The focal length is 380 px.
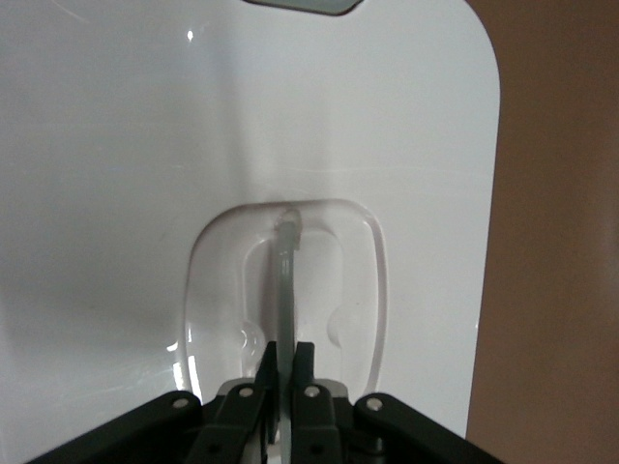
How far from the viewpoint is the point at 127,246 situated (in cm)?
17.8

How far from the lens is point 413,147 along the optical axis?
0.721ft

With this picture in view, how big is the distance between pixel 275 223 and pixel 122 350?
0.331ft

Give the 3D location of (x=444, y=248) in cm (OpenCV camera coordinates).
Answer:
(8.7, 0.8, 24.7)

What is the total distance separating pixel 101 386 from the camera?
0.186 meters

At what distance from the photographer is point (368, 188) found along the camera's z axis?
0.224 meters

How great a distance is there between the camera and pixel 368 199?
226 mm

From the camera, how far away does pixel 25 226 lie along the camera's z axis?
156 millimetres

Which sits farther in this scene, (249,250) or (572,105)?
(572,105)

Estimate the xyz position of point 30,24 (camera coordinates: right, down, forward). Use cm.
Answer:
(-10.9, -8.2, 14.4)

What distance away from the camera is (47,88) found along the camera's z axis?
0.493ft

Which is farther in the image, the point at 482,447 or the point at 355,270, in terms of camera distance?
the point at 482,447

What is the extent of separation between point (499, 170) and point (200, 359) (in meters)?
0.326

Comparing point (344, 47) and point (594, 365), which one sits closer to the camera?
point (344, 47)

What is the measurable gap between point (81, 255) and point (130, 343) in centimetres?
5.1

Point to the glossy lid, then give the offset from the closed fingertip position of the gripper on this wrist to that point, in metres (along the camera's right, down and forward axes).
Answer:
(145,193), offset (-0.069, -0.082, 0.013)

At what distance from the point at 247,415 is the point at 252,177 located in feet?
0.416

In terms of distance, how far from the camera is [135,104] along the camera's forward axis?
0.164 meters
